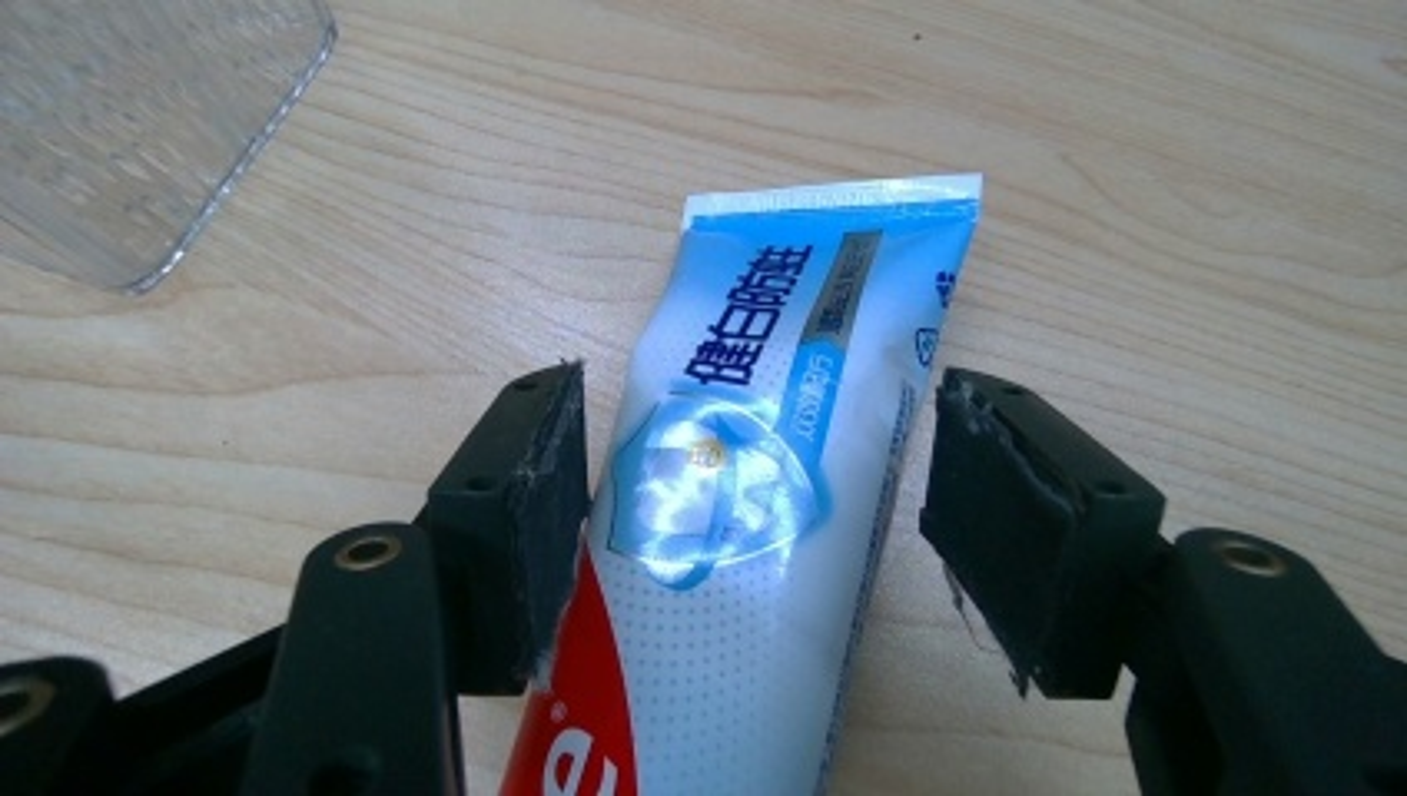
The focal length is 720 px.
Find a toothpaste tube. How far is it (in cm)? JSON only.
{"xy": [685, 701], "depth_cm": 8.9}
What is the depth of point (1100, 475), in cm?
7.1
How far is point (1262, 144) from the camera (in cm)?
16.6
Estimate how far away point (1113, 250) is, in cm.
15.4
